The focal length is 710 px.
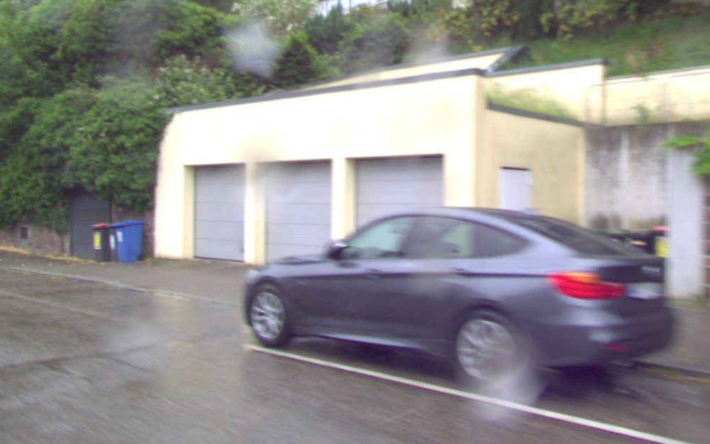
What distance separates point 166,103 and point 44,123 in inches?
185

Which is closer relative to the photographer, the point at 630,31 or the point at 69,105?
the point at 630,31

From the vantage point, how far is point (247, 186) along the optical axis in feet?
54.8

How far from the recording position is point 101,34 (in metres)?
20.7

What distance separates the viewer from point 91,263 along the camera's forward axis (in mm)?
20187

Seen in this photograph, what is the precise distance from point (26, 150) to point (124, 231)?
6.39m

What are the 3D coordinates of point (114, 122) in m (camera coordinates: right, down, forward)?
(-6.13, -2.53, 19.21)

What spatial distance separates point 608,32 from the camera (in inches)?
745

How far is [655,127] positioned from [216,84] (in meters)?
11.5

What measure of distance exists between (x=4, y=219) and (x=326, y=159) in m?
16.5

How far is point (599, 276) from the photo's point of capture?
5283 millimetres

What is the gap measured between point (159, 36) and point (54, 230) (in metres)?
7.38

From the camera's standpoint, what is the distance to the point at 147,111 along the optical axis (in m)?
19.2

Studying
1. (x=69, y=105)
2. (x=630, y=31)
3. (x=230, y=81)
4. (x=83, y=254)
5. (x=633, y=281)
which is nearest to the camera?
(x=633, y=281)

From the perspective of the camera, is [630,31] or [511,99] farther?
[630,31]

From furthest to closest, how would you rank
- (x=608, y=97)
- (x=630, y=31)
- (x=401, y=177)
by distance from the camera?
(x=630, y=31), (x=608, y=97), (x=401, y=177)

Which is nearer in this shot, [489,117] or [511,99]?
[489,117]

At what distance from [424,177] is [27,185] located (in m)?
15.6

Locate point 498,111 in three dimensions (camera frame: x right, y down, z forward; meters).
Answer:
(2.60, -1.94, 12.67)

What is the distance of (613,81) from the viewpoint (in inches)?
613

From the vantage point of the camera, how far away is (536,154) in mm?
13680

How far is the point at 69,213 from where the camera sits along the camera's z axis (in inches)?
931

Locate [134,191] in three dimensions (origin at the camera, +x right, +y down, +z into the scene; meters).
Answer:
(-5.71, -0.80, 19.60)
